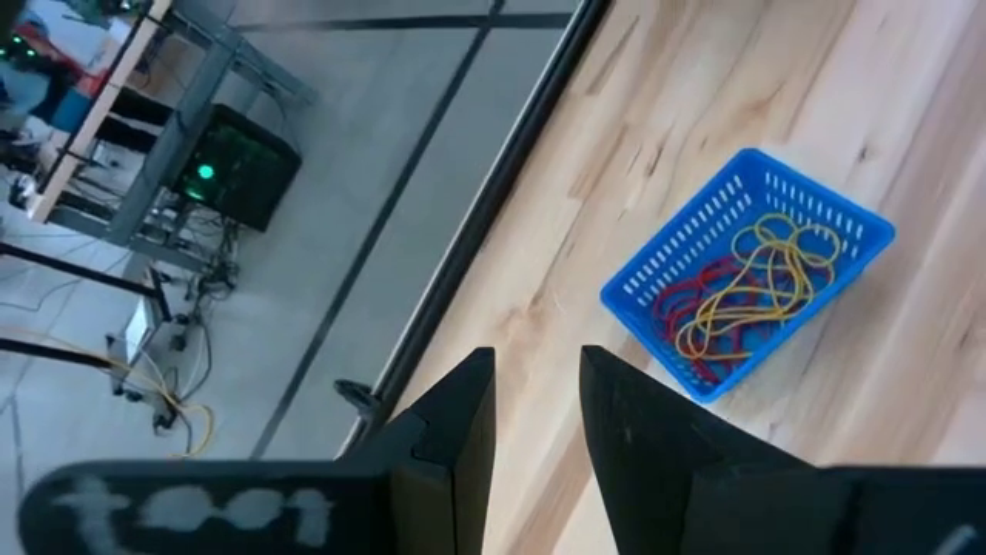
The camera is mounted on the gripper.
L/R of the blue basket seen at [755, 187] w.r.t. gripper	Right
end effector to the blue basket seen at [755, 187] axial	27.9 cm
